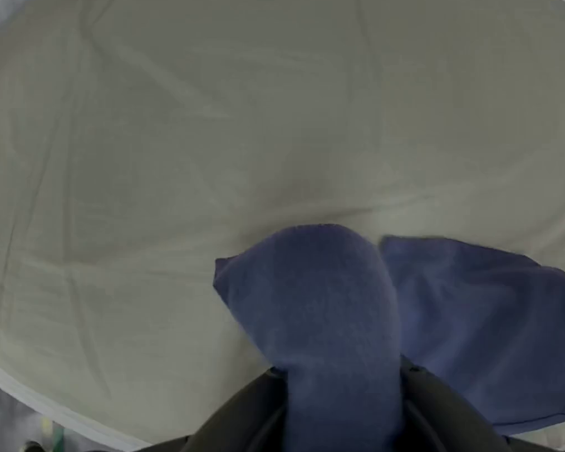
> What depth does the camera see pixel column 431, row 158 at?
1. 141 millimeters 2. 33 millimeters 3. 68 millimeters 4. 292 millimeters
4.
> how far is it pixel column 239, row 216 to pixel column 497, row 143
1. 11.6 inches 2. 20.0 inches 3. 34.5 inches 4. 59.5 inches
1.
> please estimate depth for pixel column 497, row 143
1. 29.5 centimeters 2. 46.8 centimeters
1.
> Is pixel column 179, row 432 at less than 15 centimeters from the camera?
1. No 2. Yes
1.
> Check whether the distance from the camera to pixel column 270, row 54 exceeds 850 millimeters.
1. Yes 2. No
2.
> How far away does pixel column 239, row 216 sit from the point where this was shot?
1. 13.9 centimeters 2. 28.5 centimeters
2.
